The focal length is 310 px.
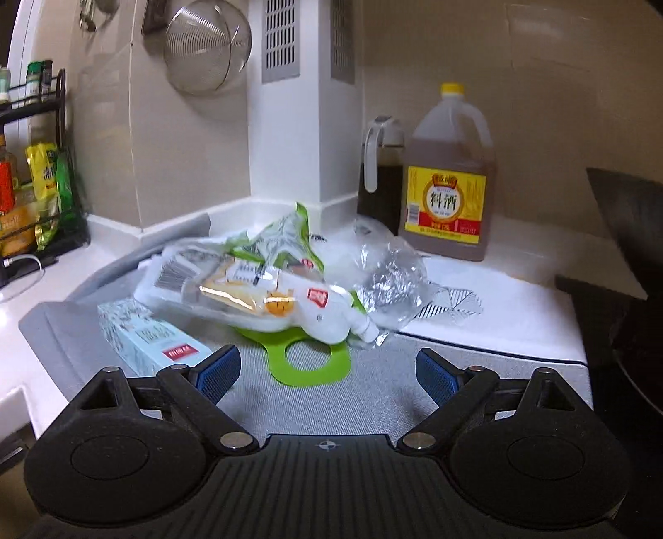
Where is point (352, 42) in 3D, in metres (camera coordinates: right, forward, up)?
(0.034, 0.424, 0.409)

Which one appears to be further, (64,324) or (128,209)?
(128,209)

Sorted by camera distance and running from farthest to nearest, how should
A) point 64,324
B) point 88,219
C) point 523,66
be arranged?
1. point 88,219
2. point 523,66
3. point 64,324

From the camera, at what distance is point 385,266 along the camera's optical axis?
0.340 metres

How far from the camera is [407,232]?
444 mm

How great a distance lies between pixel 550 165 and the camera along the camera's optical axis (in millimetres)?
377

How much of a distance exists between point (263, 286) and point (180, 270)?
0.067 metres

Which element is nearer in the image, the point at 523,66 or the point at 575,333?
the point at 575,333

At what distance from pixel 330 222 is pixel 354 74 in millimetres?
266

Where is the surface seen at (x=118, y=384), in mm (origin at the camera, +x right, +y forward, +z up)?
(-62, 72, -30)

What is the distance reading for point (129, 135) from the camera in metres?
0.313

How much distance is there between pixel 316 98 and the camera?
396 mm

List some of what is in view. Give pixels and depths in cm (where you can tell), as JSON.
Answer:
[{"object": "dark sauce dispenser", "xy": [381, 178], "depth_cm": 44.1}, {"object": "wire strainer", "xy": [207, 50]}]

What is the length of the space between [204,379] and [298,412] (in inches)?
3.63

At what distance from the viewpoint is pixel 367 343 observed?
234 millimetres

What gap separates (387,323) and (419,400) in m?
0.086

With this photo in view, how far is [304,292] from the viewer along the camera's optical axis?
0.217 m

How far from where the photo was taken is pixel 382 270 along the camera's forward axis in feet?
1.095
